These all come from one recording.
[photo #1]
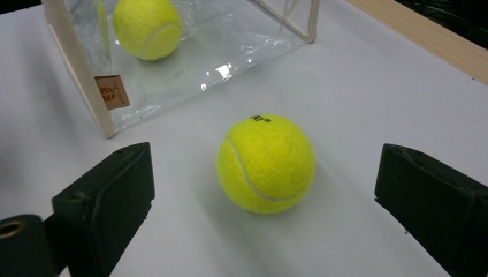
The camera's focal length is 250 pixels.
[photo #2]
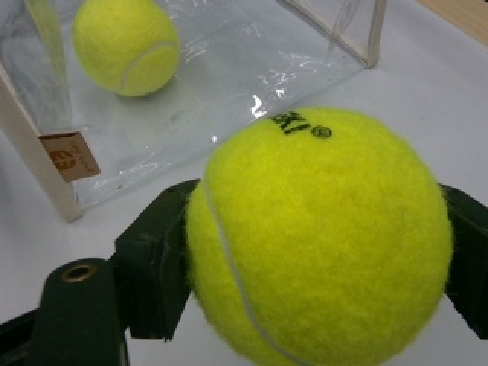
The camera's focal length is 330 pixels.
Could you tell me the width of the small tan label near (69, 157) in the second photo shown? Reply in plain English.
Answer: Around 2 cm, I'd say.
